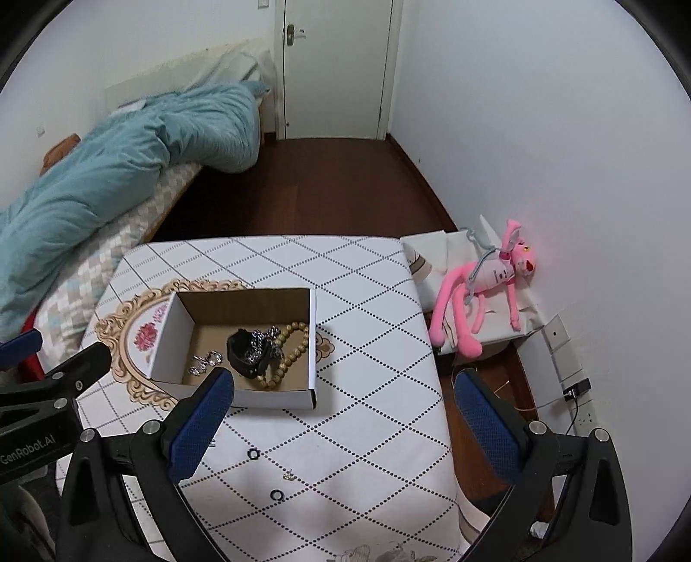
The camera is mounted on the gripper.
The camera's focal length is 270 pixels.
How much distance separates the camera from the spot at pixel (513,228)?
around 67.2 centimetres

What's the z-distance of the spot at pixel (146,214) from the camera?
around 52.0 centimetres

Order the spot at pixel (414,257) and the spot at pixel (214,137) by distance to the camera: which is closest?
the spot at pixel (414,257)

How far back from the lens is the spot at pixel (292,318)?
around 33.8 centimetres

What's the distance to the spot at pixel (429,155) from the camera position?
around 131.2 centimetres

